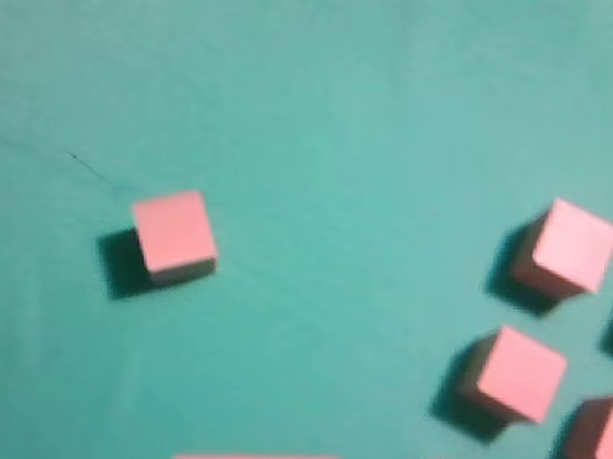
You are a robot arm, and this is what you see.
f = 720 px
(1) Is the single cube seen at column 172, row 236 small enough across to fit a 7 cm opening?
Solution: yes
(2) From the camera, how far is the single cube seen at column 172, row 236, in centimetres? Digits only.
Solution: 31.1
